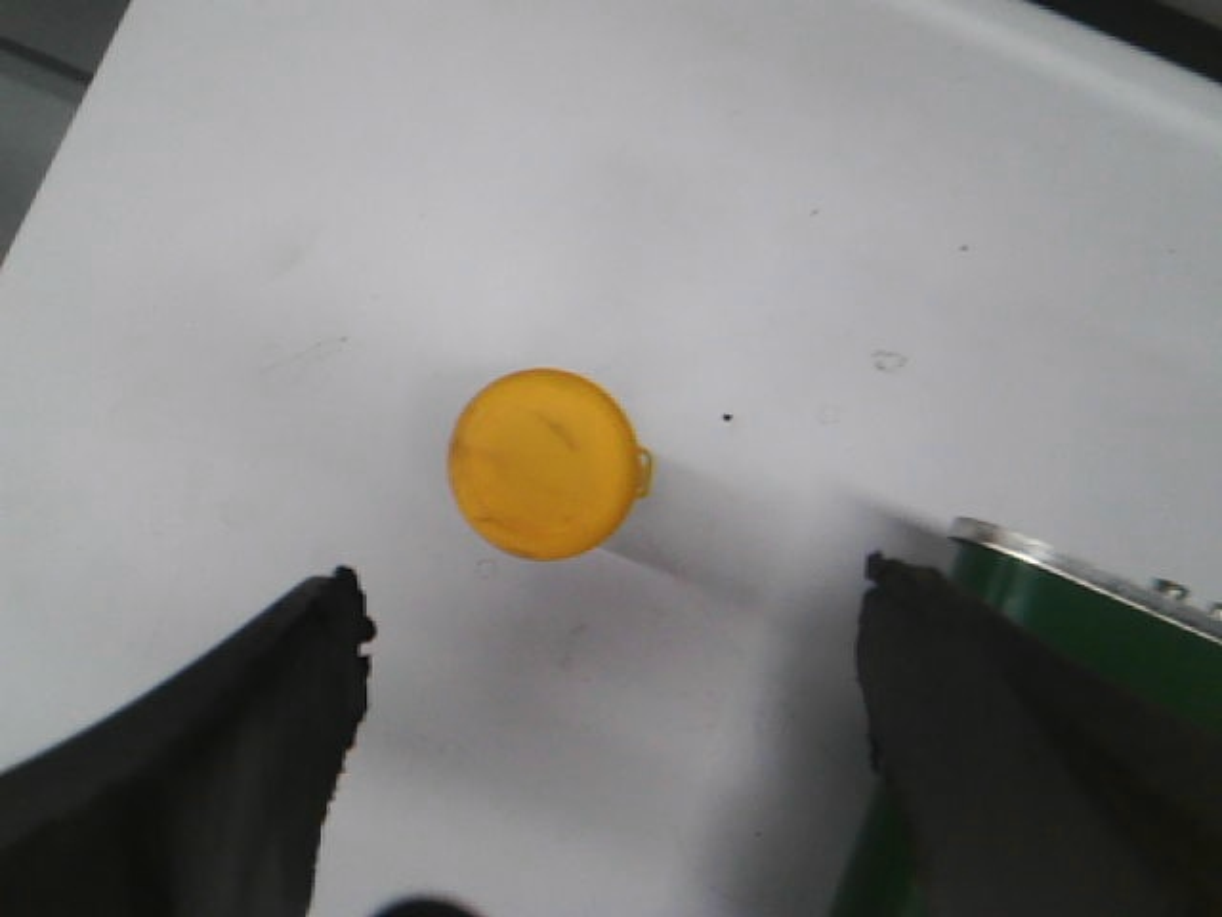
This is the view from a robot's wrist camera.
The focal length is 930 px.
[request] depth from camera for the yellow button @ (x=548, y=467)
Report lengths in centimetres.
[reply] 18.4 centimetres.
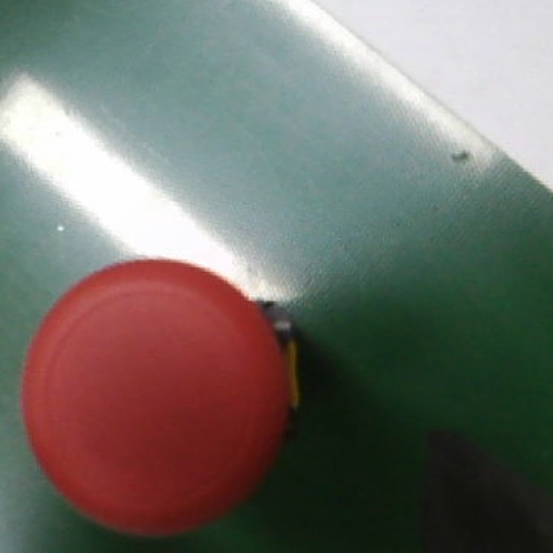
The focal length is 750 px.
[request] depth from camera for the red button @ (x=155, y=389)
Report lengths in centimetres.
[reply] 9.6 centimetres.
